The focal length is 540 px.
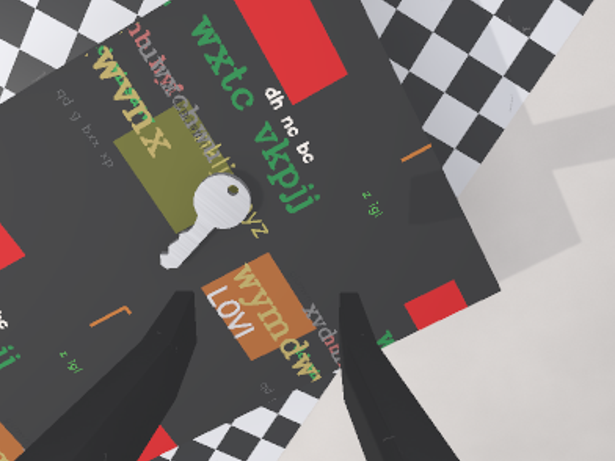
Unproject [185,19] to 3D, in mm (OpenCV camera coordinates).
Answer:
(-39, -68, 172)

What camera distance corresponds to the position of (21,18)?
0.665 ft

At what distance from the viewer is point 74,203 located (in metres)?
0.194

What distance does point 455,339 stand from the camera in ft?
0.854

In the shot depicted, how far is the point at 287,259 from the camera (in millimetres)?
204

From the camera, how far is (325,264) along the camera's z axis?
0.674 feet

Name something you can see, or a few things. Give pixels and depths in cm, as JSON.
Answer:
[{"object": "key", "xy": [211, 214], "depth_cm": 19.3}, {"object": "book", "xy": [112, 179], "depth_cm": 19.1}]

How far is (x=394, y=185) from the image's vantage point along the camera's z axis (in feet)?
0.639

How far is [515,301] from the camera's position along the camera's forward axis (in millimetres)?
254

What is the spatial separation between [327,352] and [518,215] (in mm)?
103

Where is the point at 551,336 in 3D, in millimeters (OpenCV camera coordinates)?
(116, 50, 261)

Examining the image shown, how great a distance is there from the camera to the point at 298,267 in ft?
0.674
